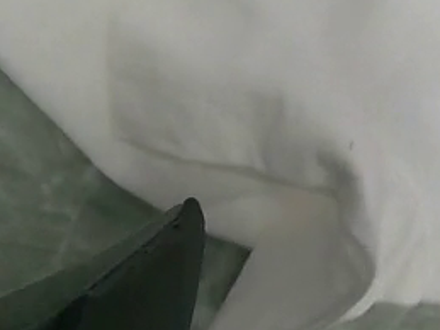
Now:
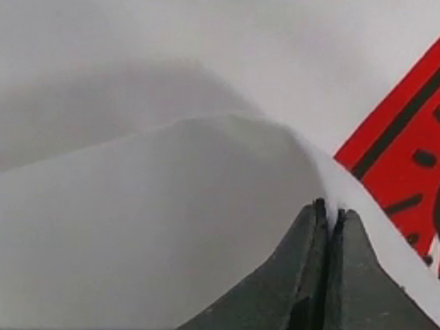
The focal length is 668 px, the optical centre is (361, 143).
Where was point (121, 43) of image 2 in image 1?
out of view
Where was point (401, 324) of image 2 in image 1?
on the gripper
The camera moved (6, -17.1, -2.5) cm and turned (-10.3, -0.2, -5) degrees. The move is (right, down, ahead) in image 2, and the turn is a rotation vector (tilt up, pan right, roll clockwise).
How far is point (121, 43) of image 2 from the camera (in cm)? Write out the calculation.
Match in image 1: out of view, so can't triangulate
Estimated depth: about 19.6 cm
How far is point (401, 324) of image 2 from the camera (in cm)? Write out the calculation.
Match in image 1: it moves with the camera, so can't triangulate
Estimated depth: about 8.3 cm
